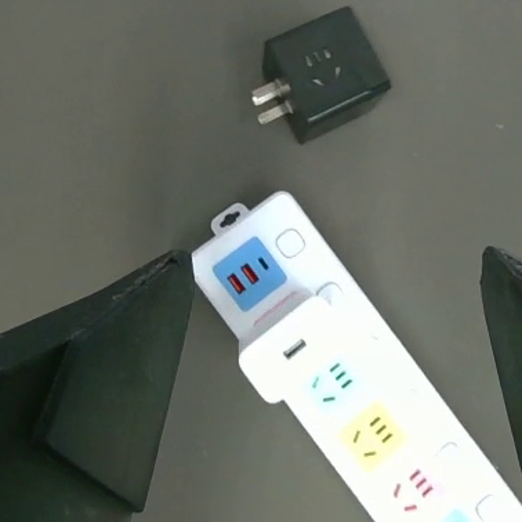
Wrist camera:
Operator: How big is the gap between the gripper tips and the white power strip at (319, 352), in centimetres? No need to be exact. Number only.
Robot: 15
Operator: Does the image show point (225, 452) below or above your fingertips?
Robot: below
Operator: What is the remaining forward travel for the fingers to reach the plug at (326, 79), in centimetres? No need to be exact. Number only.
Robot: 18
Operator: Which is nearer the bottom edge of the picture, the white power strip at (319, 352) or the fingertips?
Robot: the white power strip at (319, 352)
